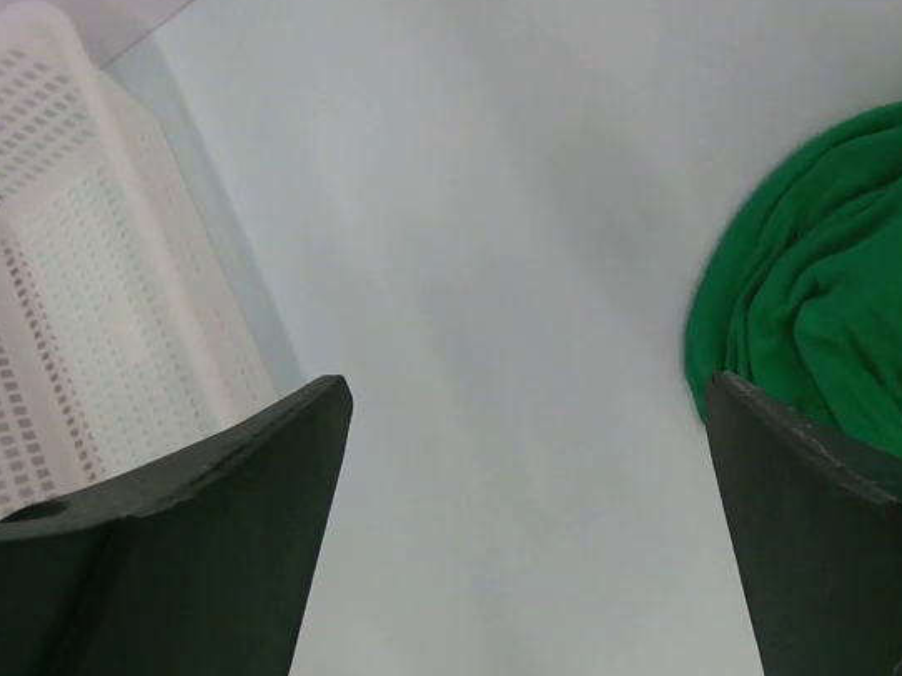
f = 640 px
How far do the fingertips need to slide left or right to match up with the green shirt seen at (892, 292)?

Right: 18.1cm

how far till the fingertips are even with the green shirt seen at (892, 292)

12.8cm

